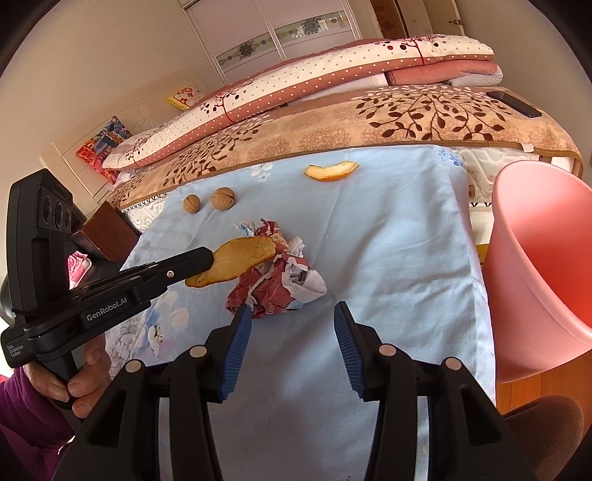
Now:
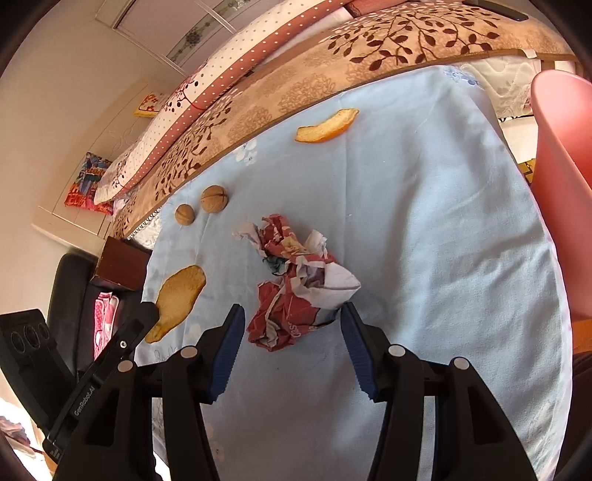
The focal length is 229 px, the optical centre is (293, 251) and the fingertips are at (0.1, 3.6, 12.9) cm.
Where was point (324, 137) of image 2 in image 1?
[326, 178]
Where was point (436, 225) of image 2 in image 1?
[387, 255]
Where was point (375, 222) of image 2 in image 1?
[343, 245]
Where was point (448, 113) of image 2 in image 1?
[426, 183]
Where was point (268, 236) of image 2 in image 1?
[261, 232]
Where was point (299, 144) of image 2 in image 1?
[306, 178]
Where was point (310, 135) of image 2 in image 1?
[316, 173]
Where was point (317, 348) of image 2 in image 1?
[277, 323]
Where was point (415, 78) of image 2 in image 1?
[412, 152]
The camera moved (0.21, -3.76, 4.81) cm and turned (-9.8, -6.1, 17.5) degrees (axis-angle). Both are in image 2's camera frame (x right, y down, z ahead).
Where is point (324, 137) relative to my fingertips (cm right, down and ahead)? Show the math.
In image 1: (326, 178)
Lens distortion: too large to triangulate
Estimated depth ≈ 20.7 cm
Right of the camera ≈ 3.1 cm
Down from the camera ≈ -11.4 cm
Offset = (right, down, depth) − fingertips = (3.1, -11.4, 20.7) − (0.1, 3.6, 12.9) = (3.0, -15.0, 7.8) cm
Between the fingers? no
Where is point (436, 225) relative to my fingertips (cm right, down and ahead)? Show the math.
In image 1: (387, 255)
Lens distortion: noticeable, but triangulation still works here
With the camera's turn undone = (387, 255) rotated by (9.8, 6.1, -17.5) degrees = (410, 181)
Shift in y = 181 − 225 = -44 px
Pixels from centre = 181 − 251 = -70 px
Depth = (focal length × move down − pixels from centre × move ahead) / shift = (229 × (-3.76) − (-70) × 4.81) / (-44) = (-861.04 − (-336.7)) / (-44) = -524.34 / (-44) = 11.9 cm
Right of the camera ≈ 8.6 cm
Down from the camera ≈ -1.6 cm
Offset = (right, down, depth) − fingertips = (8.6, -1.6, 11.9) − (0.1, 3.6, 12.9) = (8.5, -5.2, -1.0) cm
Between the fingers? no
